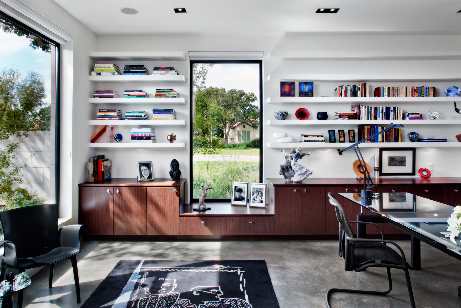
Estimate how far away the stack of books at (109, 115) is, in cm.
394.1
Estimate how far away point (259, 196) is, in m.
3.96
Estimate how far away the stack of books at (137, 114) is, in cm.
393.4
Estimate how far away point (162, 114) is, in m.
3.93
